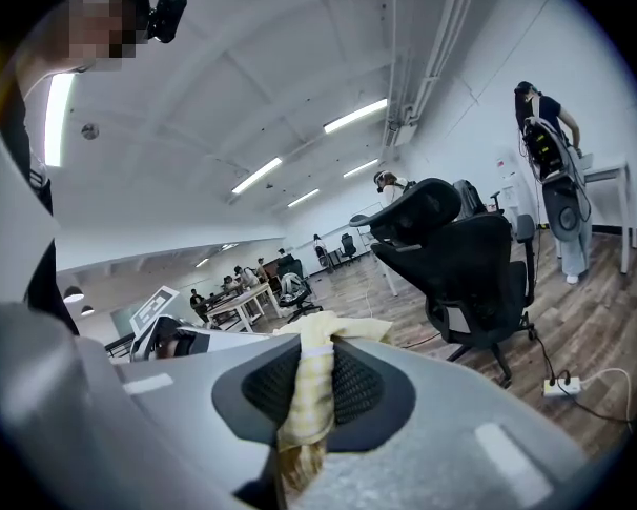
Camera distance of the spot at pixel (x=304, y=115)?
Options: 5 ft | 8 ft
8 ft

I'm checking: the chair @ (x=459, y=258) further than 0.5 ft from the camera?
Options: No | Yes
Yes

The spot at pixel (x=444, y=334) from the spot at pixel (x=288, y=292), distance?
Options: 58 ft | 29 ft | 7 ft | 14 ft
7 ft

Tell me the distance between the spot at pixel (x=357, y=120) and the spot at pixel (x=448, y=229).
Options: 14 ft | 24 ft | 8 ft | 44 ft
14 ft

Of the spot at pixel (x=444, y=334) and the spot at pixel (x=288, y=292), which lies nearer to the camera?
Options: the spot at pixel (x=444, y=334) | the spot at pixel (x=288, y=292)
the spot at pixel (x=444, y=334)

What's the camera depth reading for the spot at pixel (x=207, y=163)?
Options: 9 ft | 6 ft
9 ft

How much farther off is the spot at pixel (x=357, y=120) than the spot at pixel (x=403, y=309)?
Options: 5 ft | 2 ft
5 ft

